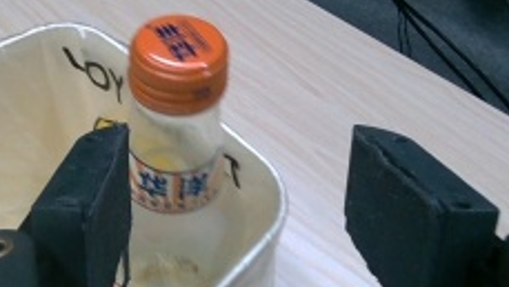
In which direction, left or right, would the orange cap @ (178, 45) need to slide to be horizontally centred in this wrist-camera image?
a) right
b) left
Answer: a
Which vertical direction in the image is the orange cap @ (178, 45) from the bottle? Pick up or down.
a) up
b) down
Answer: a
With an aperture of 60 mm, is the gripper too narrow for the orange cap @ (178, 45)?
a) No
b) Yes
Answer: a
